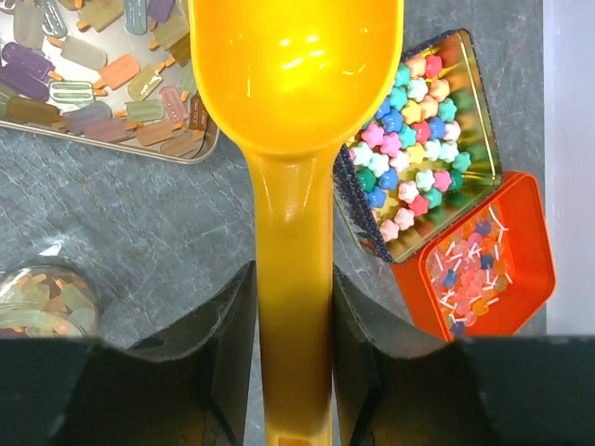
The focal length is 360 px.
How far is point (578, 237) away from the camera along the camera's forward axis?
0.510 meters

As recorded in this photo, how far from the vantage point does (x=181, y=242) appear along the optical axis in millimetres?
311

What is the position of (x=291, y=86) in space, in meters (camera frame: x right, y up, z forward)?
(-0.001, 0.039, 0.103)

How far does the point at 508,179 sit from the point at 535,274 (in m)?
0.166

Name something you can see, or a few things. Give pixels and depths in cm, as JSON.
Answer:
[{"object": "bowl", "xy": [295, 65], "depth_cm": 10.4}]

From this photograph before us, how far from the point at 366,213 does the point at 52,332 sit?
0.258 m

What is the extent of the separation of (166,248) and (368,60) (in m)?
0.252

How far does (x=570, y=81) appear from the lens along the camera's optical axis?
18.00 inches

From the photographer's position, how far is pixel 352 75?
101mm

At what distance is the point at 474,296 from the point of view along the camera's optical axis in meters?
0.472

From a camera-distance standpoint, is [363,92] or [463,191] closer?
[363,92]

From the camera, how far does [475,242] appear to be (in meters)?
0.455

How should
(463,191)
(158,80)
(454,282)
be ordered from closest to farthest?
(158,80) < (463,191) < (454,282)

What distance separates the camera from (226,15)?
0.104m

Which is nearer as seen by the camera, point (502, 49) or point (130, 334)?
point (130, 334)

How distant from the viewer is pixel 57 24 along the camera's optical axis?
24.4cm

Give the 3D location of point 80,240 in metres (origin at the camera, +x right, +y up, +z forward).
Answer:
(-0.166, -0.012, 0.277)

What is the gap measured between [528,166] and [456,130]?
0.559 feet
